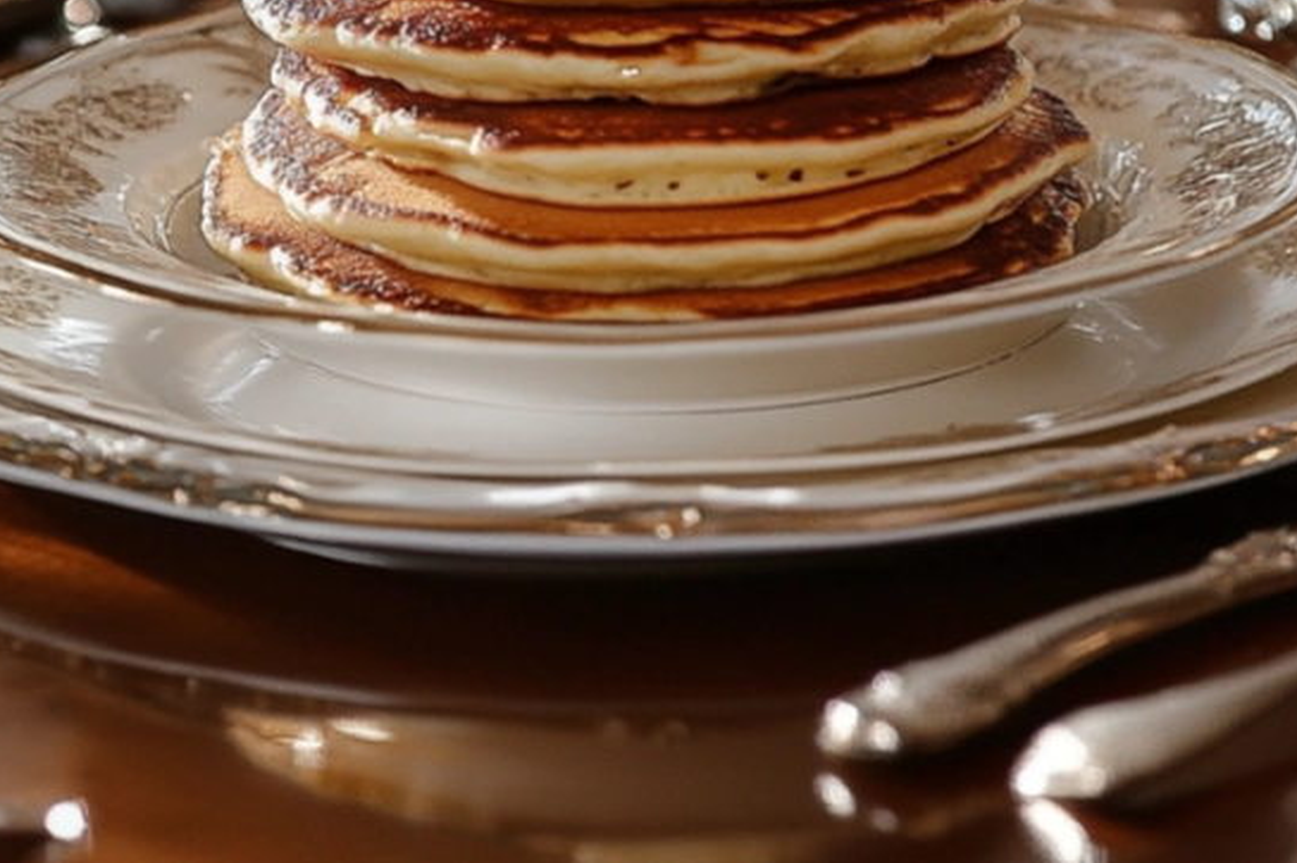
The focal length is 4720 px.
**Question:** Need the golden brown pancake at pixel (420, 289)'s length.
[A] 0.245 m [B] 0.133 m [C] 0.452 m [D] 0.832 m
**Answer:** B

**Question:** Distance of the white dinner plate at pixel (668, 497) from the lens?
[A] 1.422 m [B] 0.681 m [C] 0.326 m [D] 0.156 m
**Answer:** B

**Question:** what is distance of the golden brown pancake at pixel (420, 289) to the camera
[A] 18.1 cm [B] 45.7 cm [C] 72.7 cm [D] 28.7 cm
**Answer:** C

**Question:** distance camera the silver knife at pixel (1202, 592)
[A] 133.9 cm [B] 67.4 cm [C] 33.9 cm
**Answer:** B

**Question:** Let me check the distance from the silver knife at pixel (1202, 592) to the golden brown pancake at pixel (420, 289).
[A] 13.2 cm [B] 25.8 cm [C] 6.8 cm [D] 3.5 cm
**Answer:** A

